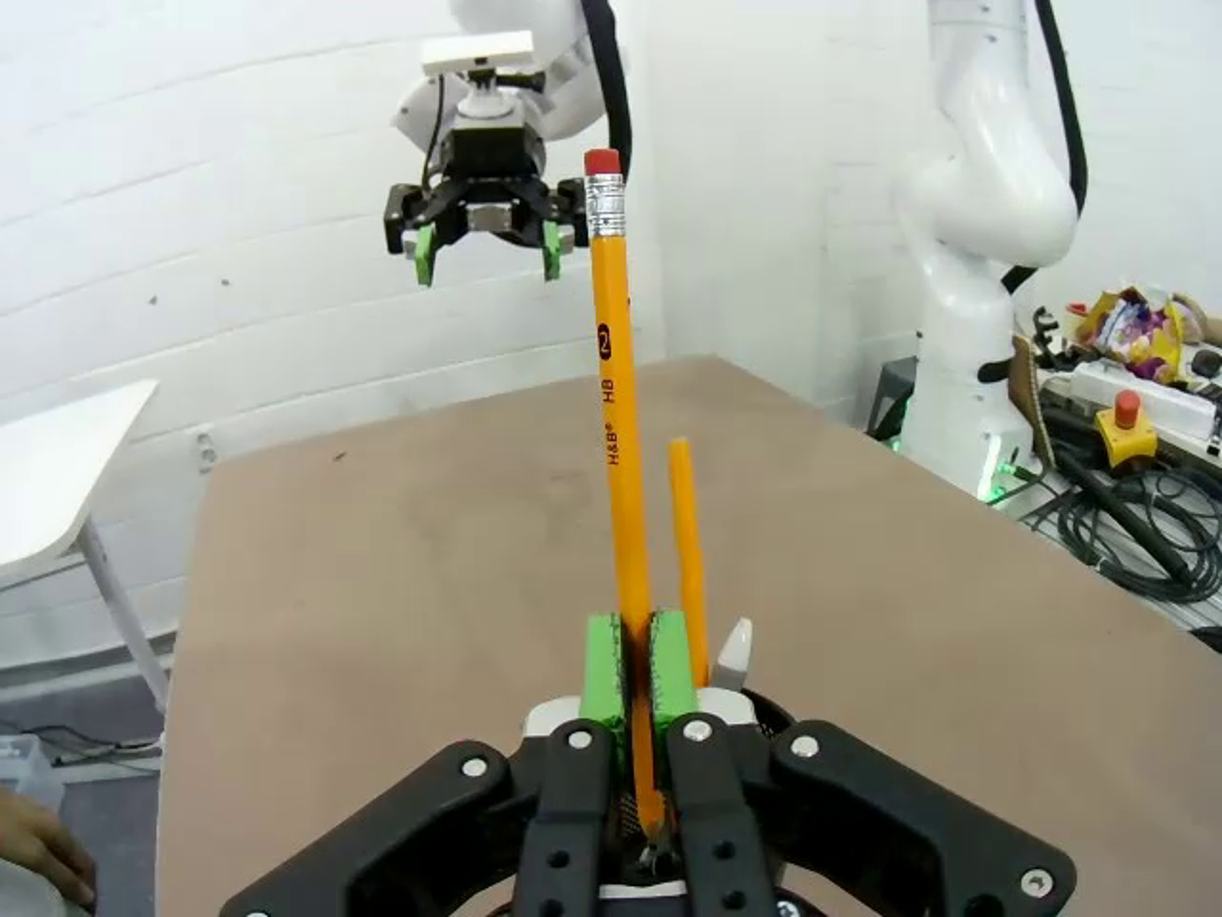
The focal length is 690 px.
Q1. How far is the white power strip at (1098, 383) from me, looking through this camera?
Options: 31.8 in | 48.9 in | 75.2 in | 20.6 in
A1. 31.8 in

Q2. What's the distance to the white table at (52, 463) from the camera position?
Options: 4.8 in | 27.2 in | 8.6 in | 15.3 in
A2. 27.2 in

